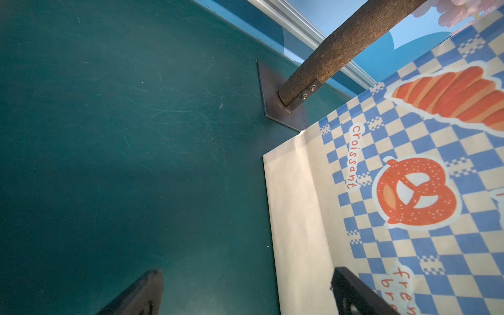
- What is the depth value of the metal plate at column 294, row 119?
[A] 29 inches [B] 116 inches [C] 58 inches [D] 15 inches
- D
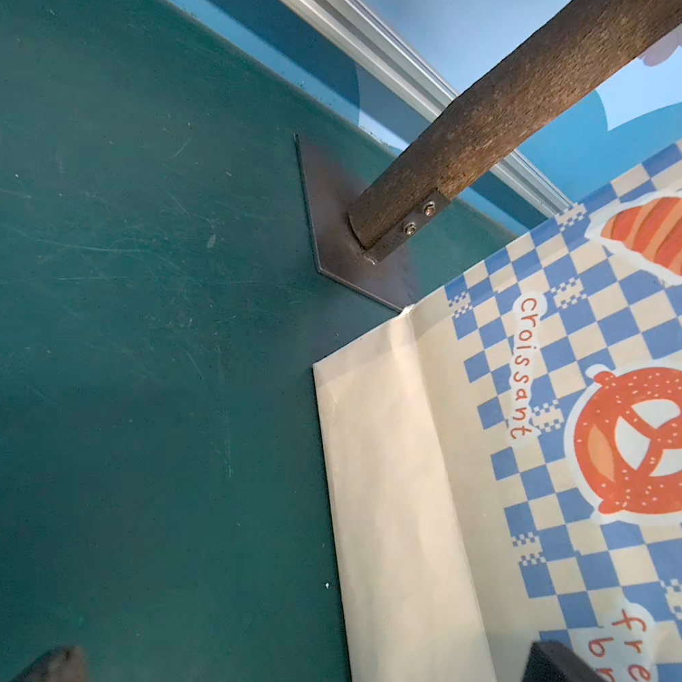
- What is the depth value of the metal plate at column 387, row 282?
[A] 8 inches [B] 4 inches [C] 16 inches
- C
